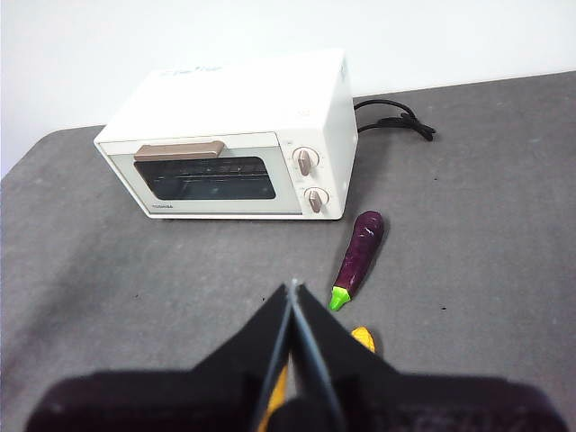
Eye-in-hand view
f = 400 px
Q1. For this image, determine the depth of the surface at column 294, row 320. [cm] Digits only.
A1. 11.0

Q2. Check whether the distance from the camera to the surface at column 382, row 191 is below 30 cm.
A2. No.

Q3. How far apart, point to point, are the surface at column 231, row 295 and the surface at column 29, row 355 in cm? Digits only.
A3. 32.1

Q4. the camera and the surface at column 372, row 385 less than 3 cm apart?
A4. No.

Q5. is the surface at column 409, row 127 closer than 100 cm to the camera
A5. Yes.

